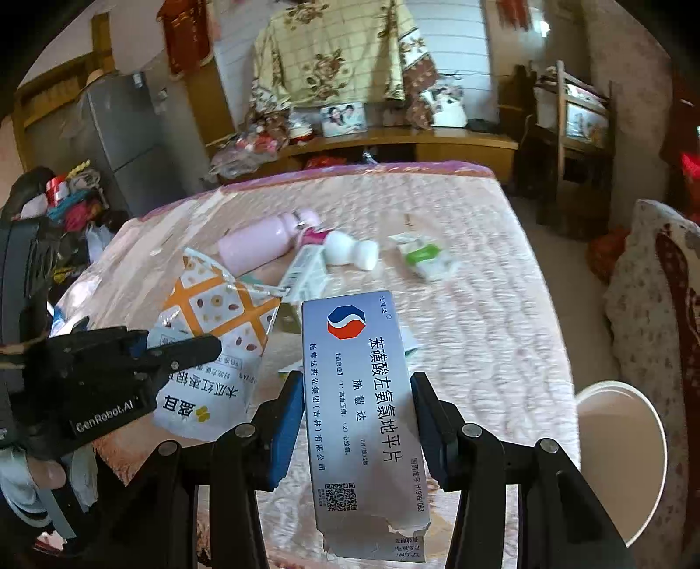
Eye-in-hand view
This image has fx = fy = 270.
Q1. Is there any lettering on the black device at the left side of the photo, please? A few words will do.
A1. Yes, there is.

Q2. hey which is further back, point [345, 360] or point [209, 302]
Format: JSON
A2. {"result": "point [209, 302]"}

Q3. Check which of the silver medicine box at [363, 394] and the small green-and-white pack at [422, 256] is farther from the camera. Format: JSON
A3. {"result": "small green-and-white pack"}

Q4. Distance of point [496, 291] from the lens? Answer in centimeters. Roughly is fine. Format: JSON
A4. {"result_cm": 29}

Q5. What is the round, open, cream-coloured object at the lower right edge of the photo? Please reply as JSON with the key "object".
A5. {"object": "an open bin or bucket-like container"}

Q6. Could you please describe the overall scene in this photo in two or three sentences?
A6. The photo shows a cluttered, lived-in room with a large surface covered by a pale quilted cloth, on which several packages and bottles are lying. Black gripper jaws in the foreground hold a printed carton, and another gripper at the left is by a patterned packet. In the background there are a grey fridge-like cabinet, a wooden ledge with framed pictures, and hanging clothes or fabric.

